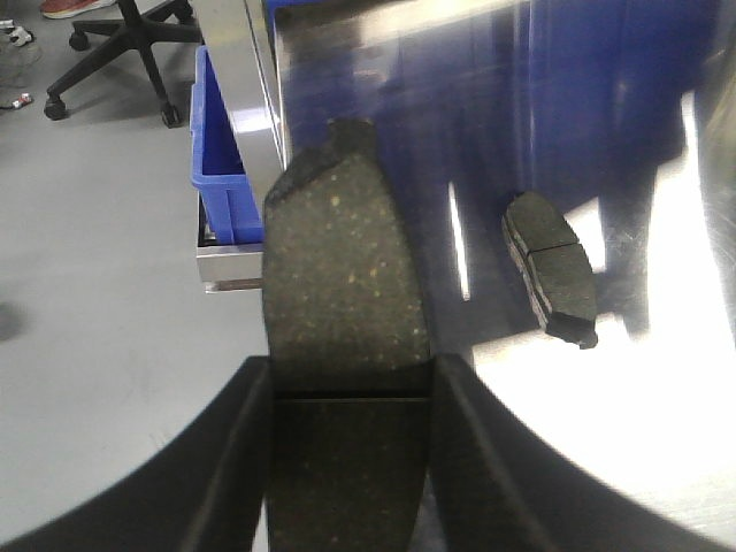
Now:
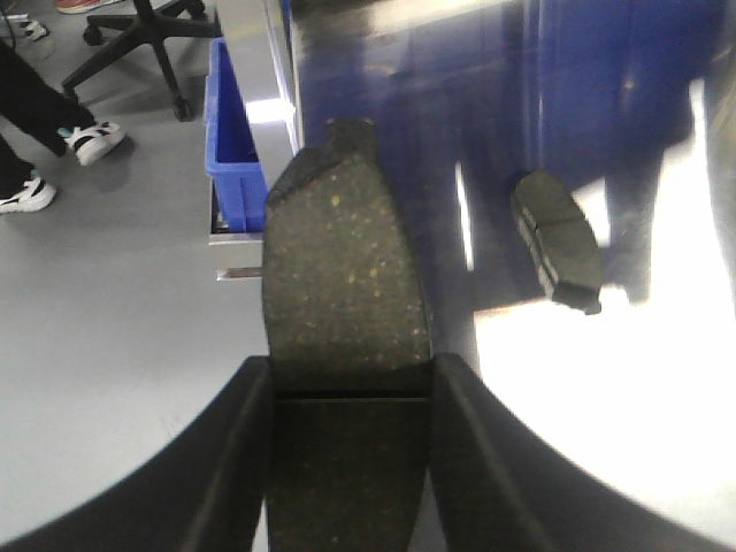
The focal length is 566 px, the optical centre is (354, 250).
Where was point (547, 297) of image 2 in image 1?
[541, 329]
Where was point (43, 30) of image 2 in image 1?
[28, 36]
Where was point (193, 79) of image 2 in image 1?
[181, 85]
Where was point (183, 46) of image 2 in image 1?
[170, 52]
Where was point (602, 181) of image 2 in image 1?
[595, 202]
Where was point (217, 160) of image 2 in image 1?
[203, 172]
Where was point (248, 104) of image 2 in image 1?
[233, 113]
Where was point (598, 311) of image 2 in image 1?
[594, 343]
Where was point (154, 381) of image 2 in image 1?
[144, 394]
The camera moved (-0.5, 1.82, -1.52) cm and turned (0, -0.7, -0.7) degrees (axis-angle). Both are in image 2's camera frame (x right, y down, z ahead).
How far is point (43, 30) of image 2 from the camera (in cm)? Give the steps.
In image 1: (28, 36)
Lens distortion: small
Without the rotation = (28, 36) rotated by (0, 0.7, 0.7) degrees = (40, 34)
Parallax in y = 34 - 30 = 4 px, too small to triangulate
Depth by eye ≈ 204.5 cm
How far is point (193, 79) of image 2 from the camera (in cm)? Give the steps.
In image 1: (181, 85)
Lens distortion: small
Without the rotation = (181, 85) rotated by (0, 0.7, 0.7) degrees = (191, 84)
Parallax in y = 84 - 79 = 5 px, too small to triangulate
Depth by eye ≈ 186.1 cm
